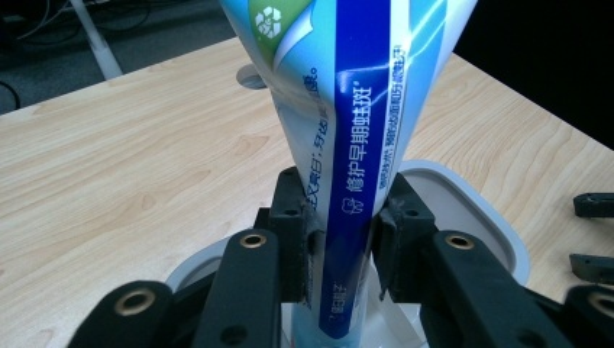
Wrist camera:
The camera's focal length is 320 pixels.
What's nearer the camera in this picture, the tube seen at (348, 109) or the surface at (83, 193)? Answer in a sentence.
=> The tube seen at (348, 109) sits closer.
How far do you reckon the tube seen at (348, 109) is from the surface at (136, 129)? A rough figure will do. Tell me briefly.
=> Best guess: 305 mm.
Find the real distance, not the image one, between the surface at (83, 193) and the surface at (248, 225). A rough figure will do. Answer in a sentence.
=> I'd say 146 mm.
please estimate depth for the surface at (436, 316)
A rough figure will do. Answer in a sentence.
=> I'd say 69 mm.
